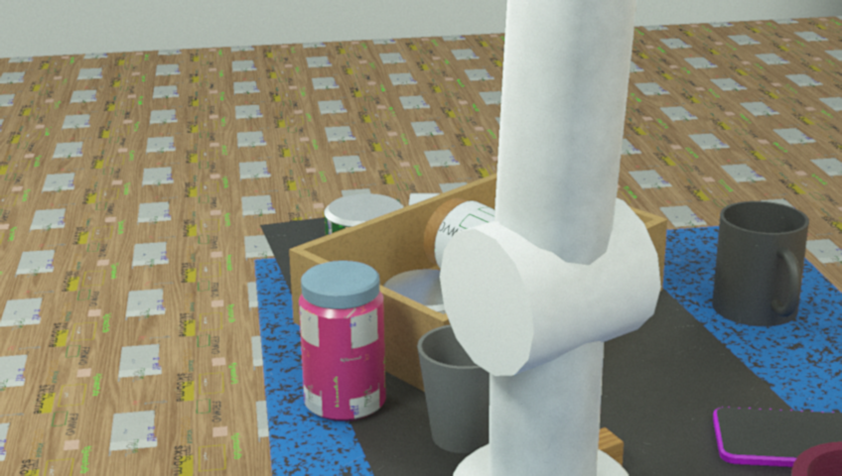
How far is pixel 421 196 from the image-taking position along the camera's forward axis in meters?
1.400

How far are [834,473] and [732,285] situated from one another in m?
0.293

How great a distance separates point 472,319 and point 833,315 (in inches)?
20.30

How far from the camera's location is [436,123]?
4.642m

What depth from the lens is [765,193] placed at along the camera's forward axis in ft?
13.077

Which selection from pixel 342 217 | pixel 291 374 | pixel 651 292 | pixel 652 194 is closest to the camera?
pixel 651 292

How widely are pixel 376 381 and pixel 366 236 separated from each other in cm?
22.2

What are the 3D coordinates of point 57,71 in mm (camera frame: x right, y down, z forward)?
(-1500, -686, 5299)

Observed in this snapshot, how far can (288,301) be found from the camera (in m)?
1.241

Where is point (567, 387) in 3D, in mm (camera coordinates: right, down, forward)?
(94, 96, 829)

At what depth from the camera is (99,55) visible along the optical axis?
552.9 centimetres

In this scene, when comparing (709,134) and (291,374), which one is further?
(709,134)

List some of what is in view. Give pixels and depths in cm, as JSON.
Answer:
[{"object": "mug", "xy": [760, 263], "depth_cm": 115.9}]

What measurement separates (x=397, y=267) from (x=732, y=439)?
39.9 centimetres

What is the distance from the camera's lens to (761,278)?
116.5 cm

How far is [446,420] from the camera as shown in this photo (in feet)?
3.231

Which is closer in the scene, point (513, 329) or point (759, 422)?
point (513, 329)

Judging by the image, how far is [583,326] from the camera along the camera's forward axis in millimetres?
801
